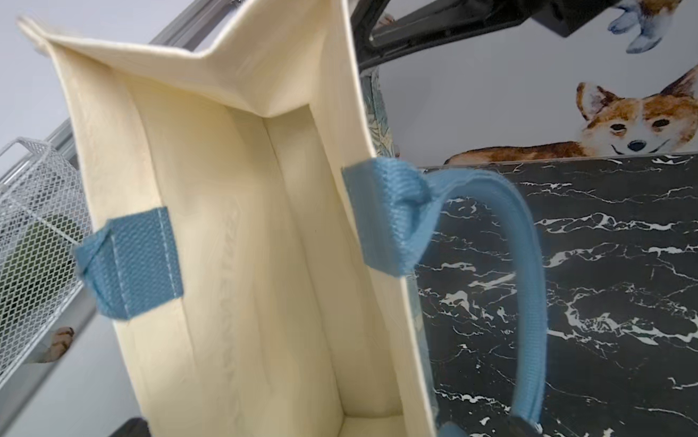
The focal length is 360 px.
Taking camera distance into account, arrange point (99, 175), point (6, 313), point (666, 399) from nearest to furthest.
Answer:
1. point (99, 175)
2. point (6, 313)
3. point (666, 399)

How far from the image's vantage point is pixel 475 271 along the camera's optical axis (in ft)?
1.779

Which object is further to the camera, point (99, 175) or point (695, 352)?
point (695, 352)

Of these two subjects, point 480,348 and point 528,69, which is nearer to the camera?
point 480,348

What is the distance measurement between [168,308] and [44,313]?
33.1 cm

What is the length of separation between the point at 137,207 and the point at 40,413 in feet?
1.640

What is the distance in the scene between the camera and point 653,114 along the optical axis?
54.9 cm

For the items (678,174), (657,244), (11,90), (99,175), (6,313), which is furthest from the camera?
(678,174)

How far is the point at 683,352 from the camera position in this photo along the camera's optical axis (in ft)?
1.258

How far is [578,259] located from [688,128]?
9.99 inches

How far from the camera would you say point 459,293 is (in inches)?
20.94

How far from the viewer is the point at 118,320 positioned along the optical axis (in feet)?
0.341

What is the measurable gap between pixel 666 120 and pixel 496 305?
0.355m

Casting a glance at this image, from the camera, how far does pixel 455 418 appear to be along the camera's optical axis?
0.429 m

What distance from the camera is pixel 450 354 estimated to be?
0.480 metres

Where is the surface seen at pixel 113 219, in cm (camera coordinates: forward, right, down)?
(11.0, -7.6, 0.0)

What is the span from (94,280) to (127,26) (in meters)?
0.548

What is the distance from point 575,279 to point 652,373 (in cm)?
12.3

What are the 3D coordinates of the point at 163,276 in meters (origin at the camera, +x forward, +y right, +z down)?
(0.123, -0.066, 0.019)

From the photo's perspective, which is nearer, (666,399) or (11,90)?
(666,399)

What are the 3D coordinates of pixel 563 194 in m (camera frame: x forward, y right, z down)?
(0.560, 0.320, -0.033)

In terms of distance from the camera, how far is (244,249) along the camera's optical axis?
178mm

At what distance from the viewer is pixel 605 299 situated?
1.459 ft
